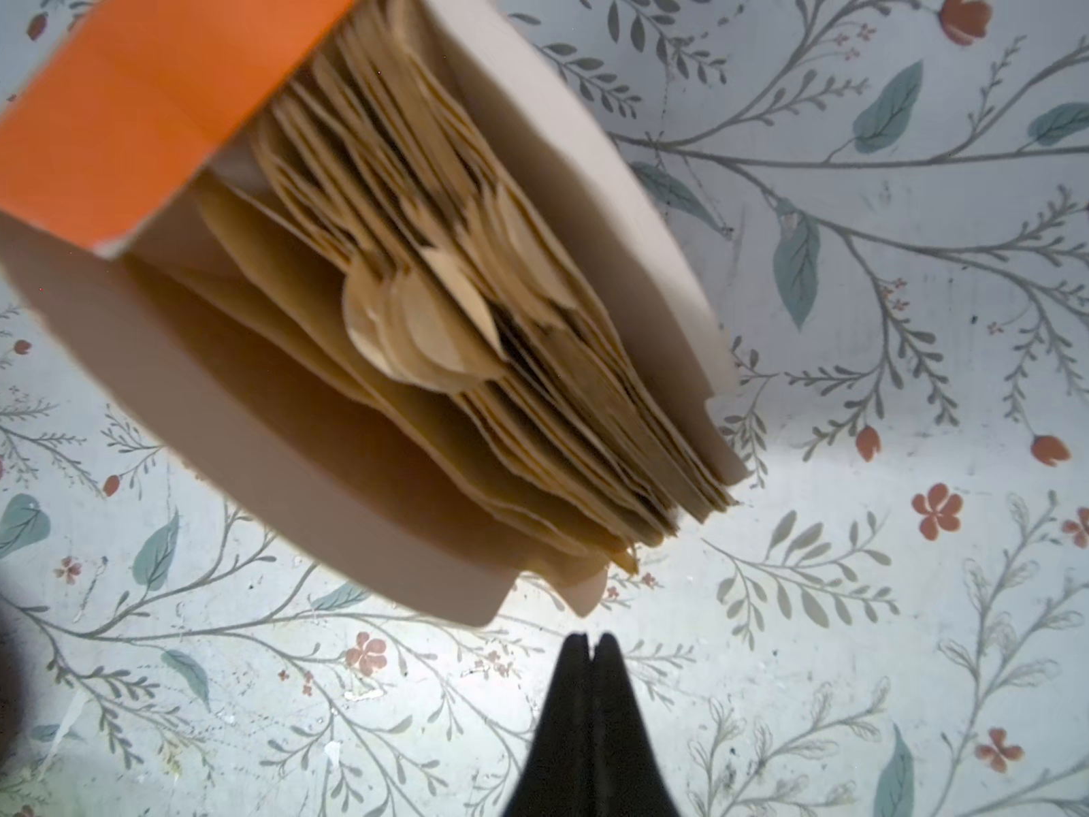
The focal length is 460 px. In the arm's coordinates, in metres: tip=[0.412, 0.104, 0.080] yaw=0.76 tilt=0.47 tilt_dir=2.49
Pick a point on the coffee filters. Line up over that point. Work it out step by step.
Coffee filters: at (458, 318)
Spot straight below the gripper: (604, 548)
Gap right in the picture ≈ -0.015 m
Gap up in the picture ≈ 0.061 m
Picture right, in the arm's axes = (cos(yaw), sin(yaw)) = (cos(0.76), sin(0.76)) = (0.725, 0.689)
Picture up, in the arm's axes = (-sin(yaw), cos(yaw)) = (-0.689, 0.725)
Move = gap right × picture right + gap up × picture up = -0.015 × (0.725, 0.689) + 0.061 × (-0.689, 0.725) = (-0.053, 0.034) m
Goal = tip + move = (0.412, 0.104) + (-0.053, 0.034) = (0.359, 0.138) m
Distance to move = √((-0.053)² + 0.034²) = 0.063 m
Lined up already (within 0.02 m)? 0.063 ≥ 0.02, so no
